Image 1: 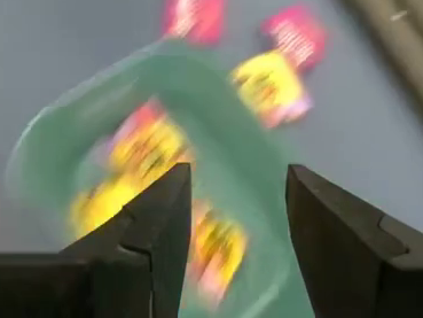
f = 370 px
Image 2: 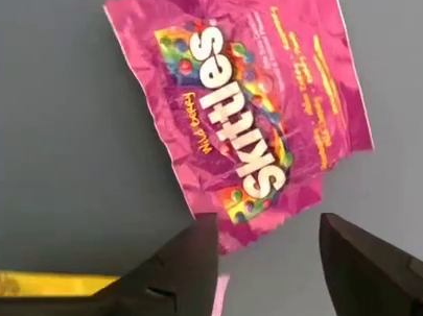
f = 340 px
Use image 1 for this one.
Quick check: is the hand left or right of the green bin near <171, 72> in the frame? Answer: right
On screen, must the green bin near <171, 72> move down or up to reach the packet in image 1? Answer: up
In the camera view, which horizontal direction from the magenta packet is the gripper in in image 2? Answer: right
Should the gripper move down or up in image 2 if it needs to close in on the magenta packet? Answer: up
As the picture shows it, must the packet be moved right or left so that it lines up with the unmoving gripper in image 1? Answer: right
